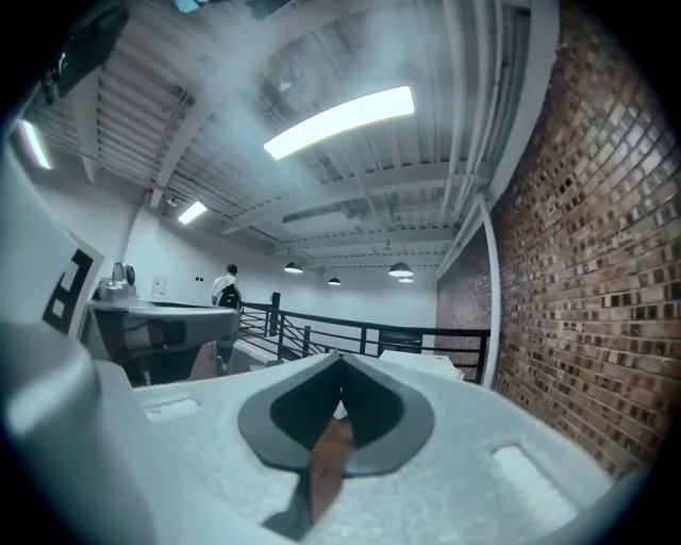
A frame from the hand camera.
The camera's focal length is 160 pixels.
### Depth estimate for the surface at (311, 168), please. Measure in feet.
7

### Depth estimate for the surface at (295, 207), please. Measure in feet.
8

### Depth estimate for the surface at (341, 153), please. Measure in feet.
6

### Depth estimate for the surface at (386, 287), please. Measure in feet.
21

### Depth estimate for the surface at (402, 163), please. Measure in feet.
6

